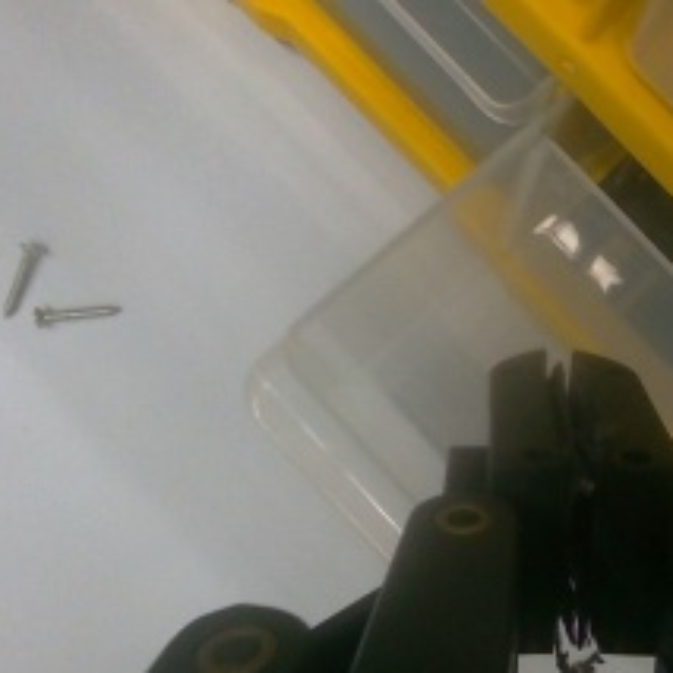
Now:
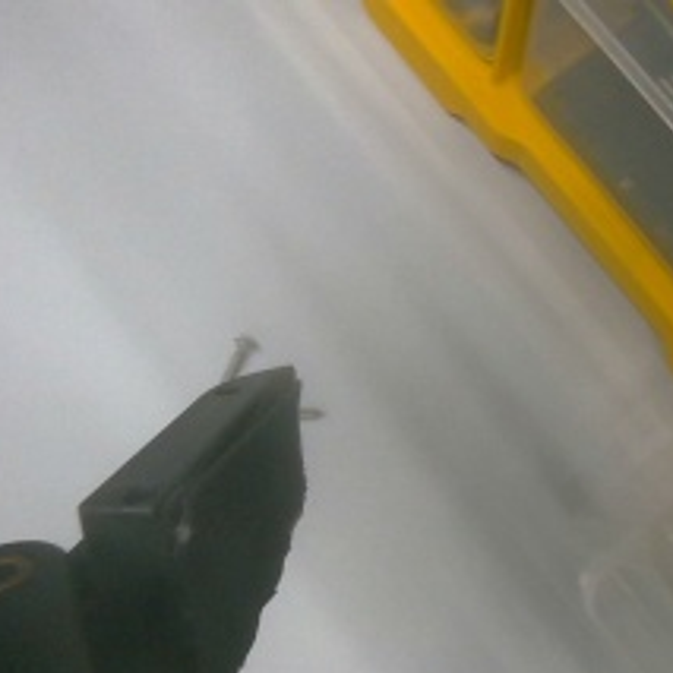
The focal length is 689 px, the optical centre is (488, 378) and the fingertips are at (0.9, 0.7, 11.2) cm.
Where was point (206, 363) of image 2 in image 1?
out of view
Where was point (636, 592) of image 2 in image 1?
[281, 393]
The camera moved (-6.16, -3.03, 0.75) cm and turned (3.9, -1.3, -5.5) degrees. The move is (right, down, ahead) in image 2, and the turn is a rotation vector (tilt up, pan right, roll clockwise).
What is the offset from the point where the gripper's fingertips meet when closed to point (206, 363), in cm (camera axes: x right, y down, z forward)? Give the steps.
Same point in image 1: out of view, so can't triangulate
Depth ≈ 22.3 cm
Right of the camera = (x − centre x) × depth / focal length = (206 − 488) × 22.3 / 689 = -9.1 cm
Down from the camera = (y − centre y) × depth / focal length = (363 − 378) × 22.3 / 689 = -0.5 cm
Offset = (right, down, depth) − fingertips = (-9.1, -0.5, 22.3) − (0.9, 0.7, 11.2) = (-10.0, -1.2, 11.1) cm
Between the fingers? no
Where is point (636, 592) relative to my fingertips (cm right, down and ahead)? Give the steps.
Same point in image 1: (281, 393)
Lens distortion: small
With the camera's turn undone = (281, 393) rotated by (-3.9, 1.3, 5.5) degrees = (295, 421)
Parallax in x = 295 − 636 = -341 px
Pixels from centre = 295 − 488 = -193 px
Depth = (focal length × move right − pixels from centre × move ahead) / parallax = (689 × (-6.16) − (-193) × 0.75) / (-341) = (-4244.24 − (-144.75)) / (-341) = -4099.49 / (-341) = 12.0 cm
Right of the camera = (x − centre x) × depth / focal length = (636 − 488) × 12.0 / 689 = 2.6 cm
Down from the camera = (y − centre y) × depth / focal length = (592 − 378) × 12.0 / 689 = 3.7 cm
Offset = (right, down, depth) − fingertips = (2.6, 3.7, 12.0) − (0.9, 0.7, 11.2) = (1.7, 3.0, 0.8) cm
Between the fingers? no
